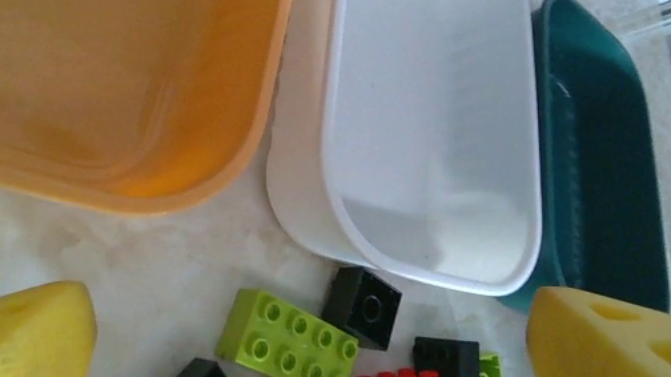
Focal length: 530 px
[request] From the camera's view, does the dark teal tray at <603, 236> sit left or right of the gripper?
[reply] right
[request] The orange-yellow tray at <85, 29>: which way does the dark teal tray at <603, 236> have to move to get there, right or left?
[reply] left
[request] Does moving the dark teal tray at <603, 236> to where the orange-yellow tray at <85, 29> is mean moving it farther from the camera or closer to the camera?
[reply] closer
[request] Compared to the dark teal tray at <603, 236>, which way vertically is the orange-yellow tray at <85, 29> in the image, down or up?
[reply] up
